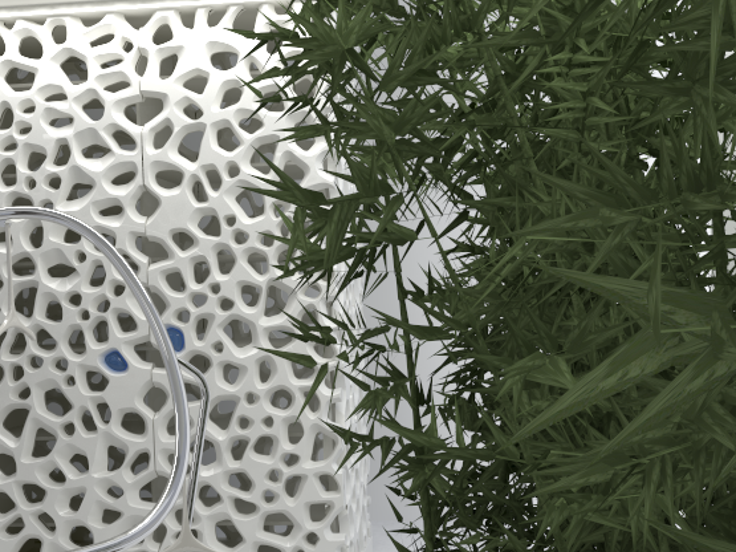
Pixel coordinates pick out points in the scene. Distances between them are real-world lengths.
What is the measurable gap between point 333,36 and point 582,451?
0.69 m

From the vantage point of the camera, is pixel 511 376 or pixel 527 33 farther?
pixel 527 33

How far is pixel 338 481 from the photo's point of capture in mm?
6038

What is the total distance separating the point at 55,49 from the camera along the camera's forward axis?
20.5 ft

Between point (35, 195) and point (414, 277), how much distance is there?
2953mm

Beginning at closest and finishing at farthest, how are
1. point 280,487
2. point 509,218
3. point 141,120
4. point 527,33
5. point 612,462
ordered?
point 612,462
point 527,33
point 509,218
point 280,487
point 141,120

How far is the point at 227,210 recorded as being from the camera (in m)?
6.12

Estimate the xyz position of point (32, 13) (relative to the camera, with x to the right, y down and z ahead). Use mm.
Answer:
(-1742, -1353, 6201)

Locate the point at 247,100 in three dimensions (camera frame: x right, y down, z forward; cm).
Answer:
(-62, -90, 611)

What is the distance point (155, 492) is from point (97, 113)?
327cm

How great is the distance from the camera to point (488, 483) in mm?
3195

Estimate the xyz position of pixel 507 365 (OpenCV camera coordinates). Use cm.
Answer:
(14, 9, 122)

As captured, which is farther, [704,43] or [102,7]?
[102,7]

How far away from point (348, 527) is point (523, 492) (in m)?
2.89

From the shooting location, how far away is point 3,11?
20.4 feet

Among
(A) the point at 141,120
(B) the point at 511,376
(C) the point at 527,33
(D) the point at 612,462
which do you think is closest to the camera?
(D) the point at 612,462

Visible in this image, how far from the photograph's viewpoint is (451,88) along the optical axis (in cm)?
132

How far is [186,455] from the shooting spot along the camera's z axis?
4.53 meters

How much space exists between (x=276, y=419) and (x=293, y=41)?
475cm

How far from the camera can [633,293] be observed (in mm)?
629

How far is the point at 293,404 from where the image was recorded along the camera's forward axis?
240 inches

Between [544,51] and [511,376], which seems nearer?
[511,376]

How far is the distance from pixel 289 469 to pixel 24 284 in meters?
1.73
